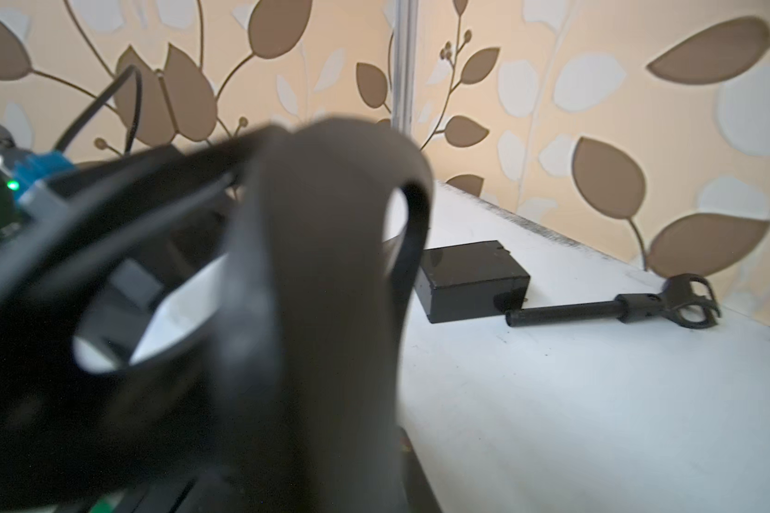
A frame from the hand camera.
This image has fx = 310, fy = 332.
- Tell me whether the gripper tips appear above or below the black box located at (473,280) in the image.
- Below
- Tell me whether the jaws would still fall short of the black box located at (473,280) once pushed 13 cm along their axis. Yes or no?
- Yes
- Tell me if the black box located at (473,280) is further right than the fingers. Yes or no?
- Yes
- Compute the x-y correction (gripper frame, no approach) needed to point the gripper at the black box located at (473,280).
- Right by 12.9 cm / down by 5.7 cm
